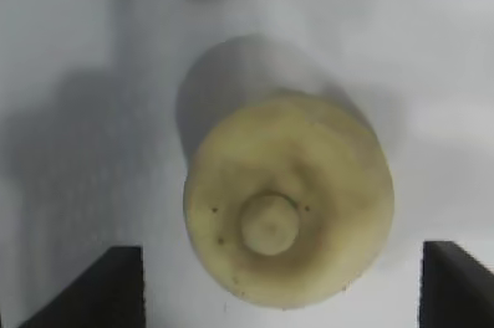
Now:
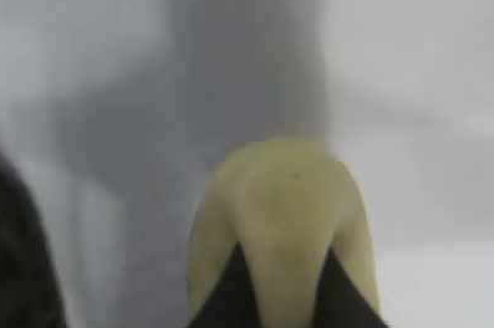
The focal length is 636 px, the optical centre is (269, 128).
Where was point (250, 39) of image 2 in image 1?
[160, 12]
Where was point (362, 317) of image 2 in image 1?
on the gripper
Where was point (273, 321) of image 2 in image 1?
moved
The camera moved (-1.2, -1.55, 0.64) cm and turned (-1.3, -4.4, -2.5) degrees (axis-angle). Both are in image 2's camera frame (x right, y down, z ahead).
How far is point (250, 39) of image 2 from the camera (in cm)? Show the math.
Match in image 1: (160, 12)
Lens distortion: small
Without the rotation = (160, 12) rotated by (1.3, 4.4, 2.5) degrees = (215, -5)
Parallax in y = -5 - 39 = -44 px
Pixels from centre = -5 - 128 = -133 px
Depth = (focal length · move down - pixels from centre · move ahead) / parallax = (636 · (-1.55) - (-133) · 0.64) / (-44) = (-985.8 - (-85.12)) / (-44) = -900.68 / (-44) = 20.5 cm
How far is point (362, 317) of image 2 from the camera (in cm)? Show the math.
Match in image 1: it moves with the camera, so can't triangulate
Depth by eye ≈ 8.9 cm
